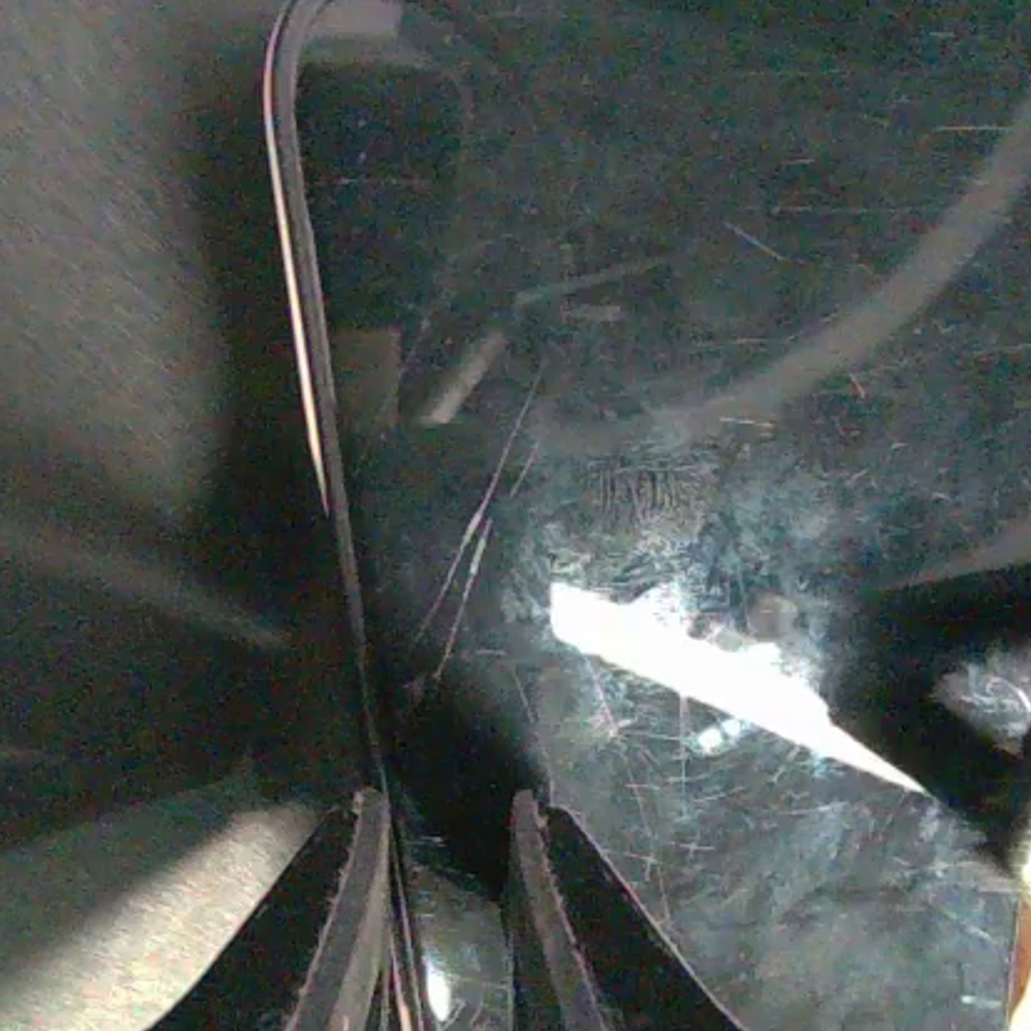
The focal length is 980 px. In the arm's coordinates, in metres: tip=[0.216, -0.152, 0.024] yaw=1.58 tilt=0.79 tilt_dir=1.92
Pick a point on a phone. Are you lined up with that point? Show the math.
Phone: pixel (708, 240)
Going straight down, the gripper lands at: (343, 798)
Error right in the picture ≈ 0.031 m
Error up in the picture ≈ 0.059 m
Picture right, in the arm's axes = (cos(yaw), sin(yaw)) = (cos(1.58), sin(1.58)) = (-0.009, 1.000)
Picture up, in the arm's axes = (-sin(yaw), cos(yaw)) = (-1.000, -0.009)
Move = error right * picture right + error up * picture up = 0.031 * (-0.009, 1.000) + 0.059 * (-1.000, -0.009) = (-0.059, 0.030) m
Goal = tip + move = (0.216, -0.152) + (-0.059, 0.030) = (0.157, -0.122) m
Distance to move = sqrt((-0.059)^2 + 0.030^2) = 0.066 m
Lined up (within 0.02 m)? 0.066 >= 0.02, so no
